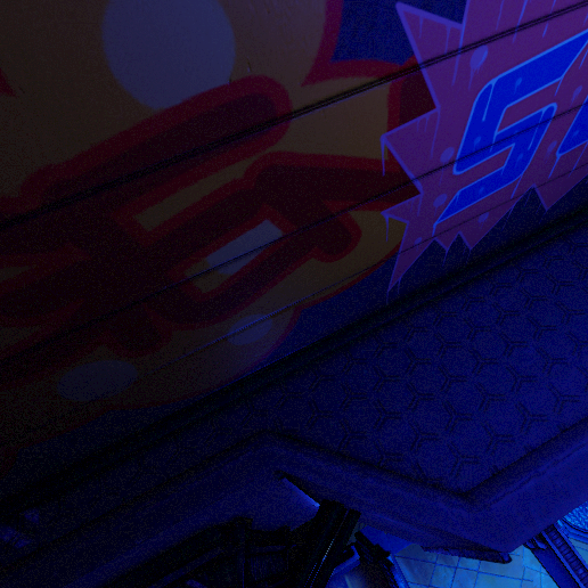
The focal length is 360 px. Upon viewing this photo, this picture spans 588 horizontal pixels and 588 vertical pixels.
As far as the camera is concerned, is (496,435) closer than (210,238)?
No

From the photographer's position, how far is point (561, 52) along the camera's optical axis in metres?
2.48

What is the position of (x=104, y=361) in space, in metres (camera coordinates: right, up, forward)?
(-1.45, -0.52, 2.91)

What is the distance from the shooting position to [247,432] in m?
3.88

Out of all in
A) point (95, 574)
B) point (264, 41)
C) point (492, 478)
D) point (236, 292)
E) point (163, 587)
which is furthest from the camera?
point (163, 587)

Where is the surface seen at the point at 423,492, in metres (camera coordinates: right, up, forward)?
(1.15, -1.76, 3.21)

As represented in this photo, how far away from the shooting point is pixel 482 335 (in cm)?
401

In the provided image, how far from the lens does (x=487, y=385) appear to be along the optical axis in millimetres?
3703

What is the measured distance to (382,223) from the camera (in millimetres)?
3079

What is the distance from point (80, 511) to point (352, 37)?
4.60 metres

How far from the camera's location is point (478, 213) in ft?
11.8

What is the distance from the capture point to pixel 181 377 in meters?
3.54

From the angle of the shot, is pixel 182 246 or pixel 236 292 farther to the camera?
pixel 236 292

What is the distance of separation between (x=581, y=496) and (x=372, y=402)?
1895mm

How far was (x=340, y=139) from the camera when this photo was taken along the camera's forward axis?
2271 mm

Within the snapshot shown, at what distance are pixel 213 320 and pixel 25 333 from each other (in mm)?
1232

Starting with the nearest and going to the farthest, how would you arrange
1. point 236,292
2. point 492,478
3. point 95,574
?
point 236,292 < point 492,478 < point 95,574

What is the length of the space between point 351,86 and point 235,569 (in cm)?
502

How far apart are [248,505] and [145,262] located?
10.4 feet

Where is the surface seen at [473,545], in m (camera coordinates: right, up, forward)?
(1.60, -2.23, 3.20)

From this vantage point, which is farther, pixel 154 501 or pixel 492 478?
pixel 154 501

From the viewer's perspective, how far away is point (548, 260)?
439 centimetres

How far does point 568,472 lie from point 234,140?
3781 millimetres
